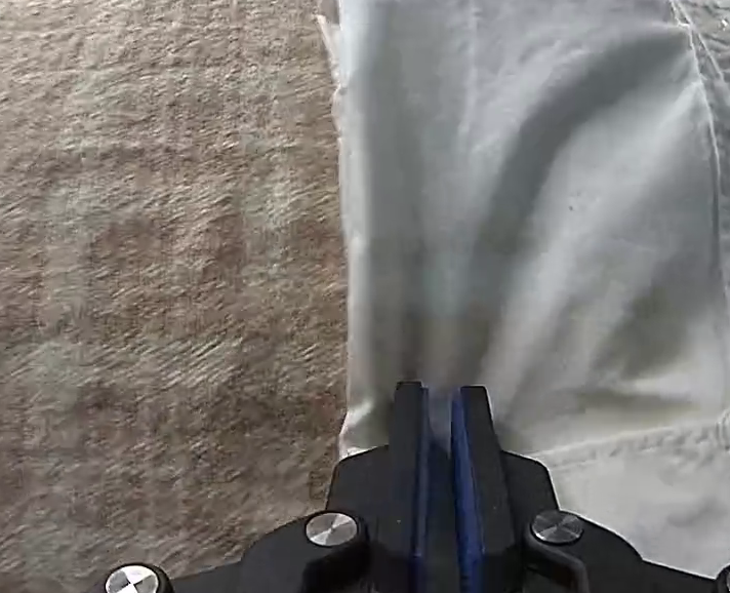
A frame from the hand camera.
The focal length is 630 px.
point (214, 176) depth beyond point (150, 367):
2.3 cm
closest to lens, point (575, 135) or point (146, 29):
Point (575, 135)
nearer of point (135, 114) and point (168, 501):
Point (168, 501)
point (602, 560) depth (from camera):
7.0 cm
